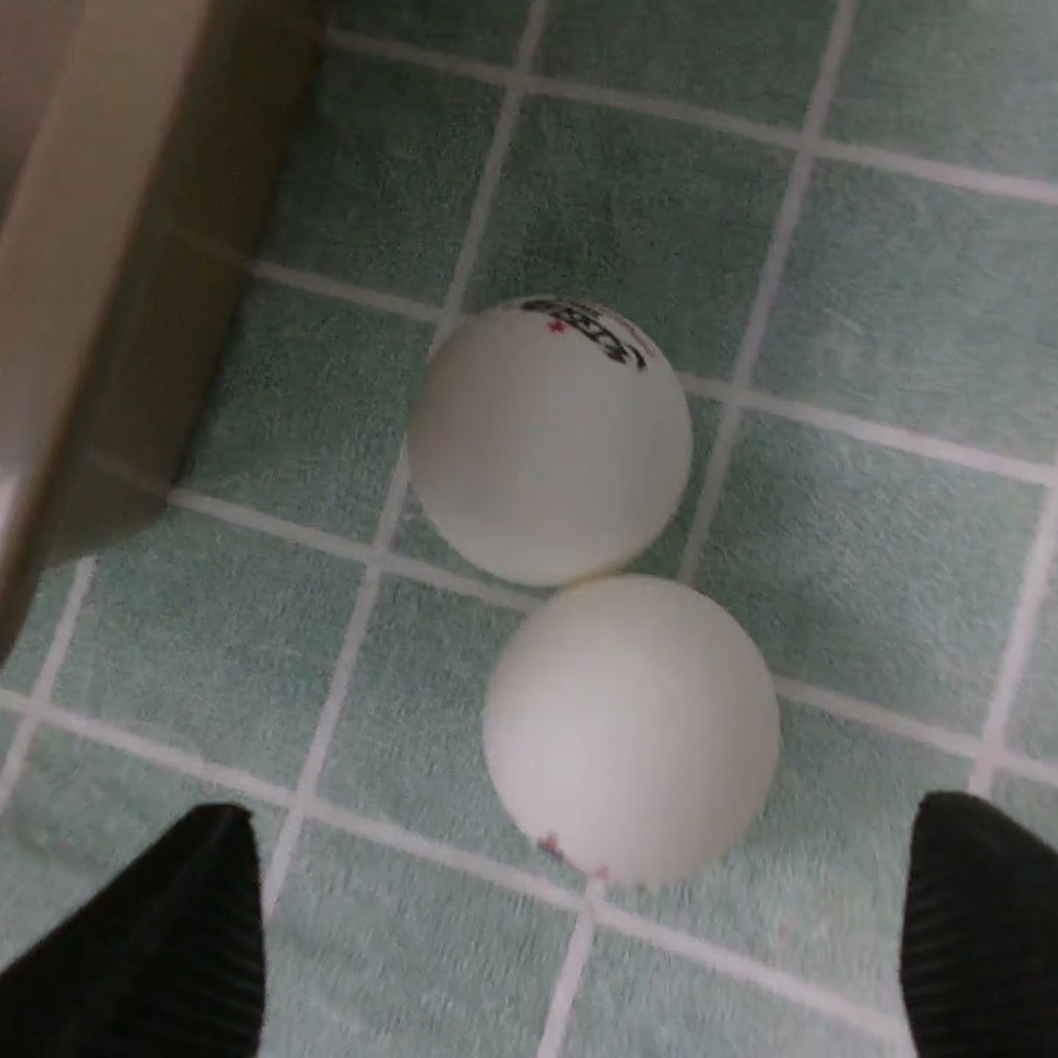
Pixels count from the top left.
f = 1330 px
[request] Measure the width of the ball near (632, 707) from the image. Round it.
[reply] ~0.04 meters
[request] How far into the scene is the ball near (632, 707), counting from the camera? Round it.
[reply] ~0.18 meters
